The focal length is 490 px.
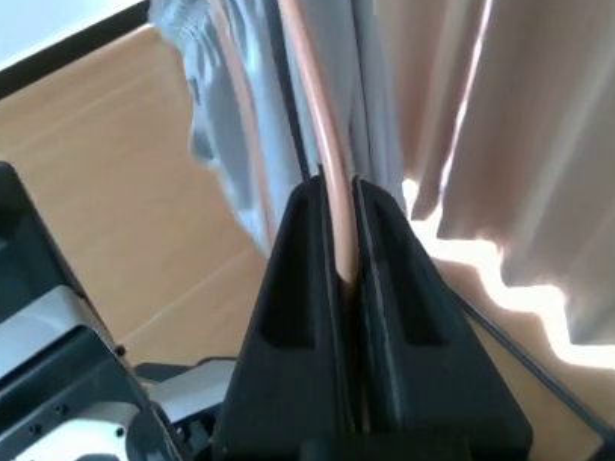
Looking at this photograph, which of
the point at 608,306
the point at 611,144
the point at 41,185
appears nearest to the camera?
the point at 611,144

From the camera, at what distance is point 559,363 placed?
104.5 cm

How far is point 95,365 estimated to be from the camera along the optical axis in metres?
0.447

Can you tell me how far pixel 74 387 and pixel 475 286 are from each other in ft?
3.024

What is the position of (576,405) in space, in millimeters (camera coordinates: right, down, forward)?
(538, 351, 990)

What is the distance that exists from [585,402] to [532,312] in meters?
0.203

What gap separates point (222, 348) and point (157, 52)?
110.9cm

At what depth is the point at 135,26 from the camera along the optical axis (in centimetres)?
181.0

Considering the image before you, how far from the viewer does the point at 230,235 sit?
131.2cm

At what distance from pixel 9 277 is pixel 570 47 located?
76.8 cm

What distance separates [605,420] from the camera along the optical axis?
0.979m

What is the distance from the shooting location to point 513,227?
106.8 cm

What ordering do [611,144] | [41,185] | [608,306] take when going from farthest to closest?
[41,185] > [608,306] > [611,144]

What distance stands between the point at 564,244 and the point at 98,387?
0.873 m

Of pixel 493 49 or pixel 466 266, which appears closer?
pixel 493 49

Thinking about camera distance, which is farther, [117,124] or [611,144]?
[117,124]

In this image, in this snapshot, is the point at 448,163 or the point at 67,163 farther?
the point at 67,163

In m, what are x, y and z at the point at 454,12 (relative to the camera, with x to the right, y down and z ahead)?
(0.232, -0.345, 0.766)

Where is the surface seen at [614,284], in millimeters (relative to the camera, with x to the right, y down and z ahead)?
(607, 107, 973)

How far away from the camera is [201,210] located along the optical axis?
136.5 cm

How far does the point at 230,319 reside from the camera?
121.2cm

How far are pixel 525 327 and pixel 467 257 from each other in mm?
199

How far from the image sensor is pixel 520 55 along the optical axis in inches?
29.23
